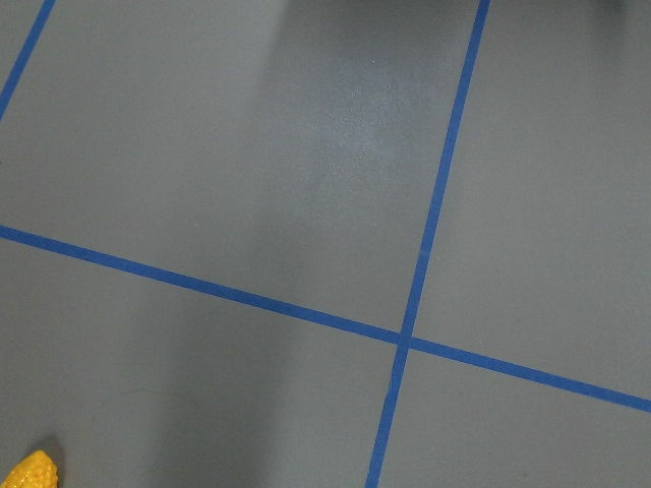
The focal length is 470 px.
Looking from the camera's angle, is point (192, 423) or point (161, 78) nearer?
point (192, 423)

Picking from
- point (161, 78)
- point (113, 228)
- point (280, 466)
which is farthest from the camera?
point (161, 78)

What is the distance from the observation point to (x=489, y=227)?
42.8 centimetres

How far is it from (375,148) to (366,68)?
0.08 meters

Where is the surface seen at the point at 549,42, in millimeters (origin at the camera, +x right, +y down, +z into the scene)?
(223, -200, 467)

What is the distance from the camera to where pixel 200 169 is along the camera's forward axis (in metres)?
0.42

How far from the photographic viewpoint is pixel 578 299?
421mm

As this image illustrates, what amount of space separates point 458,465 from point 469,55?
0.38 metres

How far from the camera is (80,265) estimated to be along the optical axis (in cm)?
39.7

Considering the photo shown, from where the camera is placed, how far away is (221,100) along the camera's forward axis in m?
0.43

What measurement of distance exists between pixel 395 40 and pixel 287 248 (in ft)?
0.75

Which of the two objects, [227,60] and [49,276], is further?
[227,60]

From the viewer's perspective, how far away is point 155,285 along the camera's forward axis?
399mm

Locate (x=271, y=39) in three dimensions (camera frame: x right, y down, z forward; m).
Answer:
(-0.052, -0.194, 0.447)

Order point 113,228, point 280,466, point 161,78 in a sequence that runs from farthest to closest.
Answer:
point 161,78 > point 113,228 > point 280,466

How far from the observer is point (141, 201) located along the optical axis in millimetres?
410

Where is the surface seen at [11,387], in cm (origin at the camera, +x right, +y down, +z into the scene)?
(-25.3, 11.8, 37.7)

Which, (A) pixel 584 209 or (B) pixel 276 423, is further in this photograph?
(A) pixel 584 209

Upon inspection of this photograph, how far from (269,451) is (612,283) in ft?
1.11

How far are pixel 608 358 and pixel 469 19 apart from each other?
34.5 cm

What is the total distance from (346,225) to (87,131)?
0.805 ft

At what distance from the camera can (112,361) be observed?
1.265ft

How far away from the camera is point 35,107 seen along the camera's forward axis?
1.376 ft
